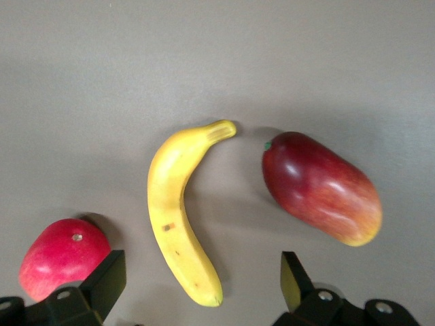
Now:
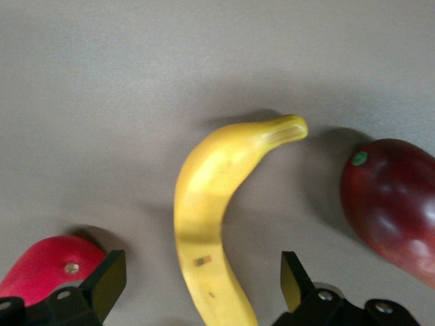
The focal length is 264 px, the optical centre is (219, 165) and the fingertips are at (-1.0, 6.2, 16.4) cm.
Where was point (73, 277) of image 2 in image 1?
[78, 243]
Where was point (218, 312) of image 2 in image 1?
[184, 267]
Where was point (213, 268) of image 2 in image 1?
[176, 232]
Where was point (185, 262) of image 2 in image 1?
[156, 229]
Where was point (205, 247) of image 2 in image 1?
[169, 216]
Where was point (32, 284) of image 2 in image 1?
[49, 248]
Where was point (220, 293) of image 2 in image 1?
[184, 251]
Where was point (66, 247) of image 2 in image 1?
[73, 224]
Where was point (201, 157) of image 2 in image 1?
[161, 153]
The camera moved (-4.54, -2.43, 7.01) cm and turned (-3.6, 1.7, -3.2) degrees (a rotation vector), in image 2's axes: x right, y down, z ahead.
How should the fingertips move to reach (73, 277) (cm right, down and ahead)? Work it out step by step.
Match in image 1: (78, 243)
Lens distortion: small
With the camera's turn undone = (78, 243) rotated by (3.6, -1.7, 3.2) degrees = (66, 218)
Disparity in y = 218 − 277 = -59 px
Pixels from centre = 218 − 165 = 53 px
Depth = (focal length × move down − pixels from centre × move ahead) / disparity = (264 × (-2.43) − 53 × 7.01) / (-59) = (-641.52 − 371.53) / (-59) = -1013.05 / (-59) = 17.2 cm
Right of the camera ≈ -9.7 cm
Down from the camera ≈ 7.3 cm
From the fingertips = (right, down, depth) − fingertips = (-9.7, 7.3, 17.2) − (-1.0, 6.2, 16.4) = (-8.7, 1.1, 0.8) cm
Between the fingers? no
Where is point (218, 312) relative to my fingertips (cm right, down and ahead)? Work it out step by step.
Match in image 1: (184, 267)
Lens distortion: small
With the camera's turn undone = (184, 267) rotated by (3.6, -1.7, 3.2) degrees = (172, 247)
Disparity in y = 247 − 312 = -65 px
Pixels from centre = 247 − 165 = 82 px
Depth = (focal length × move down − pixels from centre × move ahead) / disparity = (264 × (-2.43) − 82 × 7.01) / (-65) = (-641.52 − 574.82) / (-65) = -1216.34 / (-65) = 18.7 cm
Right of the camera = (x − centre x) × depth / focal length = (218 − 219) × 18.7 / 264 = -0.1 cm
Down from the camera = (y − centre y) × depth / focal length = (312 − 165) × 18.7 / 264 = 10.4 cm
From the fingertips = (right, down, depth) − fingertips = (-0.1, 10.4, 18.7) − (-1.0, 6.2, 16.4) = (0.9, 4.2, 2.3) cm
Between the fingers? no
